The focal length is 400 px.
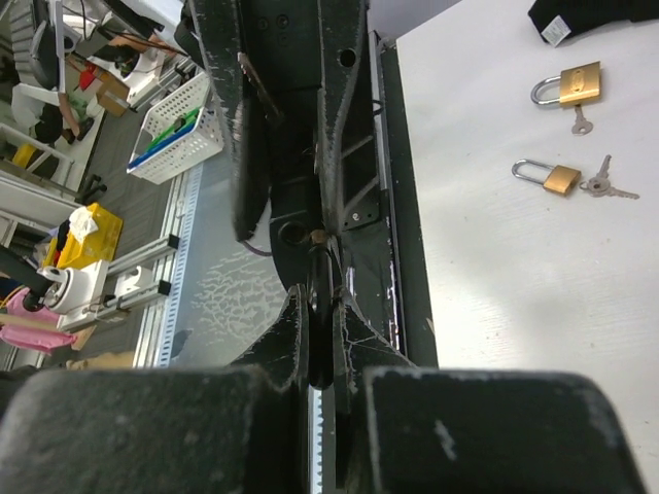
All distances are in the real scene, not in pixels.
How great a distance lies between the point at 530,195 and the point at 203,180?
0.70 meters

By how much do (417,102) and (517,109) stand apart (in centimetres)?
15.8

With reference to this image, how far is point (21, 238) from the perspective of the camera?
3315mm

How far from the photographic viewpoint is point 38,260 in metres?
3.30

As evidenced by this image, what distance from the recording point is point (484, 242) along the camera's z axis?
18.49 inches

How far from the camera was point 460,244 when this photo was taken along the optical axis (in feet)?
1.60

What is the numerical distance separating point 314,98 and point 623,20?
1.575ft

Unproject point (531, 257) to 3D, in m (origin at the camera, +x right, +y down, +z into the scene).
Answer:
(0.218, 0.010, 0.430)

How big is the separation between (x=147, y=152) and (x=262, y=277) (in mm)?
431

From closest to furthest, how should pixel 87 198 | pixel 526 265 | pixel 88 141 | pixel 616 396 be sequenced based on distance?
pixel 616 396
pixel 526 265
pixel 87 198
pixel 88 141

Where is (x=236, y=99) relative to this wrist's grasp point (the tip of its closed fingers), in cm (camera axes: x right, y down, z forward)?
(-3.8, -8.1, 2.4)

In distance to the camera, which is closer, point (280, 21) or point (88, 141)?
point (280, 21)

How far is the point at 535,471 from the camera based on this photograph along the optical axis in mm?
30

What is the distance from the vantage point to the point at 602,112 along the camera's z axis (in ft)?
1.45

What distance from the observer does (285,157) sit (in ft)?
0.69

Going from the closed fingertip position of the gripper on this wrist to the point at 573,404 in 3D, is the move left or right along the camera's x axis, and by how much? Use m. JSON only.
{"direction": "right", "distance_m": 0.022}

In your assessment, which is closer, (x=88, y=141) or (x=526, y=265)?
(x=526, y=265)

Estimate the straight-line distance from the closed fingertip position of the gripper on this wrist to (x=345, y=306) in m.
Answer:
0.03

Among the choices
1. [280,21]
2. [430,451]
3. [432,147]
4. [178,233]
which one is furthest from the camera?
[178,233]

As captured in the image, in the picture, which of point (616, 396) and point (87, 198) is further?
point (87, 198)

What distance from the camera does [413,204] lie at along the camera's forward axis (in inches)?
21.75

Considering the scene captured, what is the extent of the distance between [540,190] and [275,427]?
1.589 ft

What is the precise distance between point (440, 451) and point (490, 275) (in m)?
0.45

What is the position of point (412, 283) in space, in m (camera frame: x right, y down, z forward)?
(0.105, 0.045, 0.510)

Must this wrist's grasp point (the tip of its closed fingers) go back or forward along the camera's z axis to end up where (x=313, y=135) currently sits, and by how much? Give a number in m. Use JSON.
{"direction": "forward", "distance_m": 0.059}

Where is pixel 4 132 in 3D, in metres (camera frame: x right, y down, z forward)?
(-3.144, -1.125, 3.853)

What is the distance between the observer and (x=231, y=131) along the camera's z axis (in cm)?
16.8
